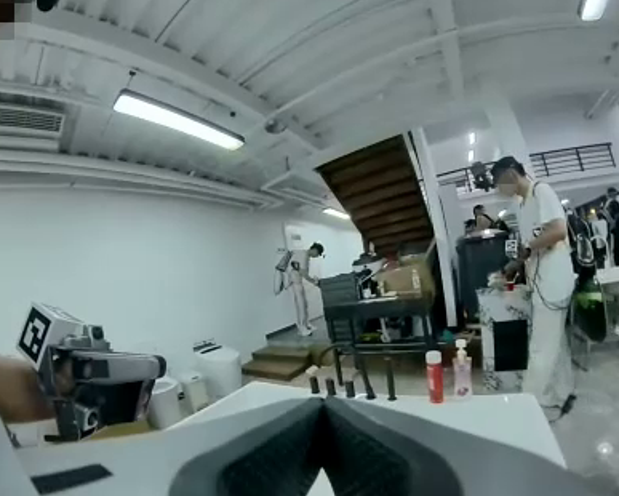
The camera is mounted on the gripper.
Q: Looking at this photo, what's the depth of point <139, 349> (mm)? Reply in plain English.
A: Seen from the camera, point <139, 349> lies at a depth of 2019 mm.
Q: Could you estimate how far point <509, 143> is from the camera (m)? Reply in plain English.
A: Measured from the camera, point <509, 143> is 1.808 m away.
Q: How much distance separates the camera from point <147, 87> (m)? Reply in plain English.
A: The camera sees point <147, 87> at a depth of 1.629 m.
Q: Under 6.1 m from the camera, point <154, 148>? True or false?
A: True
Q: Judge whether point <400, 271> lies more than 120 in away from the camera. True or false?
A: False
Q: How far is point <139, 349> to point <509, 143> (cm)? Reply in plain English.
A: The distance separating point <139, 349> and point <509, 143> is roughly 407.7 cm.
